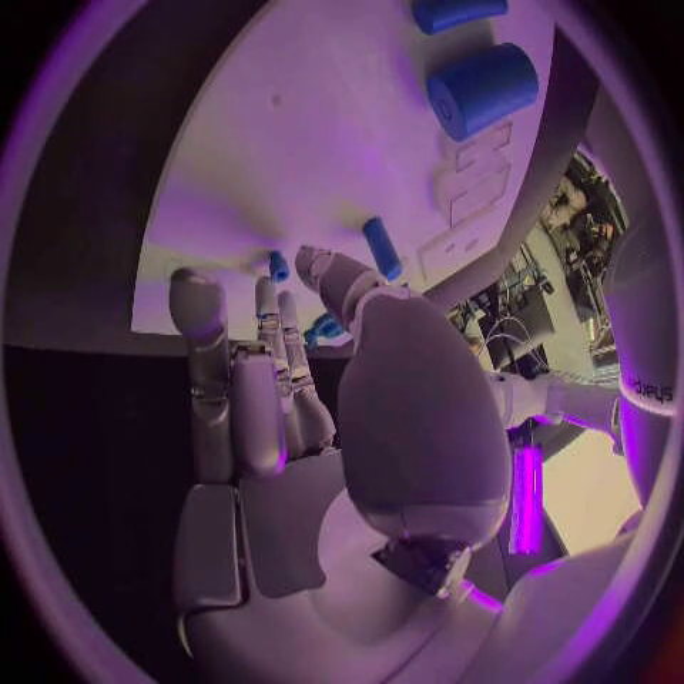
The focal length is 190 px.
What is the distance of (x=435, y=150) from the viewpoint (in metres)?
0.097

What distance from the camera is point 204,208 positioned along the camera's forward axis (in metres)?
0.079

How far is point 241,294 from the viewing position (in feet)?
0.509

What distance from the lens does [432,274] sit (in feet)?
0.916

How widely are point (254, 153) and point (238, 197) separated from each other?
22 millimetres

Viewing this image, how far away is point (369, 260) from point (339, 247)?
0.043 m

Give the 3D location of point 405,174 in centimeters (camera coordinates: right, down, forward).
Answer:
(4.9, -9.5, 11.2)

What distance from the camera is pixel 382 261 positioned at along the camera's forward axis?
0.125 meters

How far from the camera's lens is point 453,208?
0.427 feet

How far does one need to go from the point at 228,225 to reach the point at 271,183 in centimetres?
3.3

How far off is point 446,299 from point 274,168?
1.740 ft

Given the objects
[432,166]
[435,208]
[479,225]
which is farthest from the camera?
[479,225]

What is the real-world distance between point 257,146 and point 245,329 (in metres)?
0.172

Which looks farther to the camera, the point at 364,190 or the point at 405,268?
the point at 405,268

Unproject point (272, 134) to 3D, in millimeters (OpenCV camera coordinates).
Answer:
(-30, -77, 66)

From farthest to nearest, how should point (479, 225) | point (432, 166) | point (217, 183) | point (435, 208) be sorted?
point (479, 225) > point (435, 208) > point (432, 166) > point (217, 183)

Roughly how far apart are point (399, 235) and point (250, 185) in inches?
5.54

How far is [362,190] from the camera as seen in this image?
11.4 cm

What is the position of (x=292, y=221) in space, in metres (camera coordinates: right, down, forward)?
(-0.029, -0.063, 0.116)

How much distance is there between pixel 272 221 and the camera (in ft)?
0.356

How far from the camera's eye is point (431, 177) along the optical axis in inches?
4.66

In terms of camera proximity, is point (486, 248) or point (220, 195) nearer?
point (220, 195)

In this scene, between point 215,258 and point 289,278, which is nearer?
point 215,258
